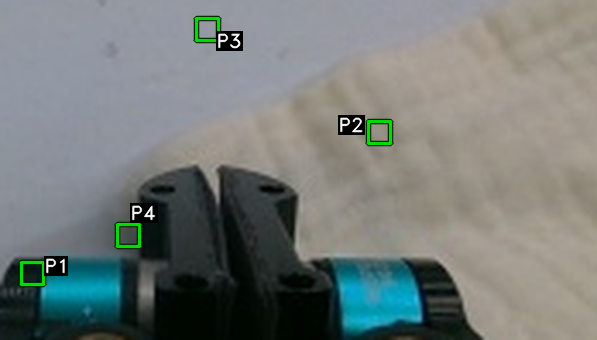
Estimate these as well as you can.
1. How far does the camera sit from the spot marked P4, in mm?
116
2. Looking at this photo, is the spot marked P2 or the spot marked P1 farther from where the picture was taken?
spot marked P2
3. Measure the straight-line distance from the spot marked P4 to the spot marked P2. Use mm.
51
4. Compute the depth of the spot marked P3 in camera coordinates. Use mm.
145
